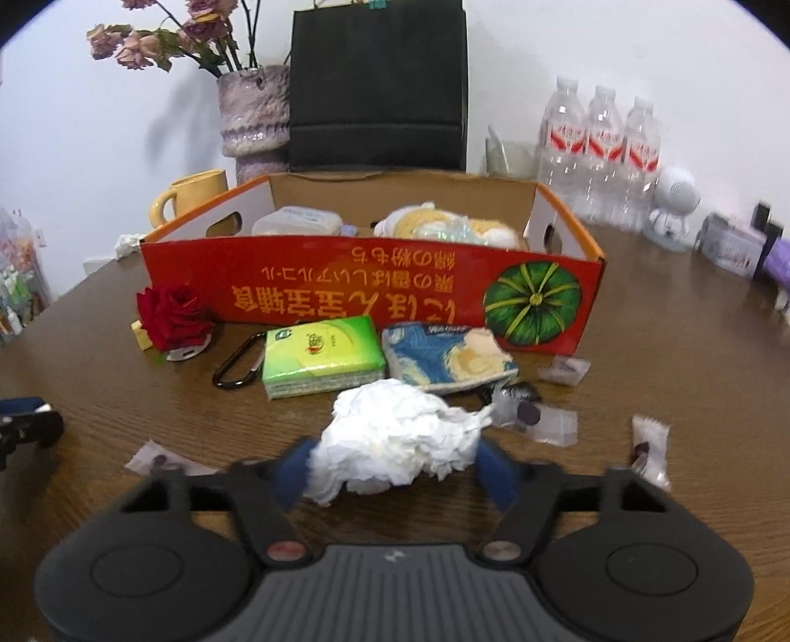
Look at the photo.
[request] To bring the blue pouch to the green tissue pack, is the motion to the right or to the left in the image?
[A] right [B] left
[reply] B
[request] Looking at the box at (371,292), would the crumpled white tissue have to come closer to the camera or go farther from it to end up there?
[A] farther [B] closer
[reply] A
[request] Tell me whether the green tissue pack has to head closer to the camera or farther from the camera to reach the crumpled white tissue.
[A] closer [B] farther
[reply] A
[request] depth check: moving the crumpled white tissue to the blue pouch, does it go closer to the camera or farther from it?
[A] farther [B] closer
[reply] A
[request] In the image, does the crumpled white tissue appear up or down from the box at (371,292)?
[A] up [B] down
[reply] B
